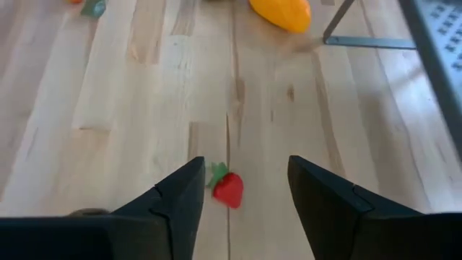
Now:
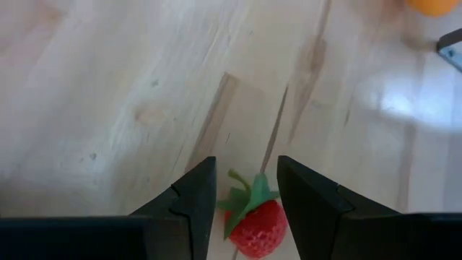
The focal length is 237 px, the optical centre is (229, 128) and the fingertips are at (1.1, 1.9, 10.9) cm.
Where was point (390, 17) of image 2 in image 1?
[282, 42]
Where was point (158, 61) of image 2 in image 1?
[156, 131]
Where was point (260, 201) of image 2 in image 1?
[223, 175]
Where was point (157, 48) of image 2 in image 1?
[153, 126]
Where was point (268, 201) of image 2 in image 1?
[227, 173]
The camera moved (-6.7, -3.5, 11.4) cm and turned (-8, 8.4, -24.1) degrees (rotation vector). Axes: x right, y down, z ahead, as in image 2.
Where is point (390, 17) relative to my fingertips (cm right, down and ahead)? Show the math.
Match in image 1: (282, 42)
Lens distortion: small
Without the rotation = (282, 42) rotated by (8, -8.4, 24.1) degrees = (287, 30)
Shift in x = 287 − 390 = -103 px
Pixels from centre = 287 − 229 = 58 px
Depth = (focal length × move right − pixels from centre × move ahead) / shift = (237 × (-6.7) − 58 × 11.4) / (-103) = (-1587.9 − 661.2) / (-103) = -2249.1 / (-103) = 21.8 cm
Right of the camera ≈ 15.1 cm
Down from the camera ≈ -10.4 cm
From the fingertips = (right, down, depth) − fingertips = (15.1, -10.4, 21.8) − (1.1, 1.9, 10.9) = (14.0, -12.3, 10.9) cm
Is that point where the fingertips would close? no
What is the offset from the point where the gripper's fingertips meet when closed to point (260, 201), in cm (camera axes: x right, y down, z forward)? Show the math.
Match in image 1: (223, 175)
Lens distortion: small
Without the rotation = (223, 175) rotated by (8, -8.4, 24.1) degrees = (177, 129)
Shift in x = 177 − 260 = -83 px
Pixels from centre = 177 − 229 = -52 px
Depth = (focal length × move right − pixels from centre × move ahead) / shift = (237 × (-6.7) − (-52) × 11.4) / (-83) = (-1587.9 − (-592.8)) / (-83) = -995.1 / (-83) = 12.0 cm
Right of the camera = (x − centre x) × depth / focal length = (260 − 229) × 12.0 / 237 = 1.6 cm
Down from the camera = (y − centre y) × depth / focal length = (201 − 128) × 12.0 / 237 = 3.7 cm
From the fingertips = (right, down, depth) − fingertips = (1.6, 3.7, 12.0) − (1.1, 1.9, 10.9) = (0.5, 1.8, 1.1) cm
Is that point where the fingertips would close? no
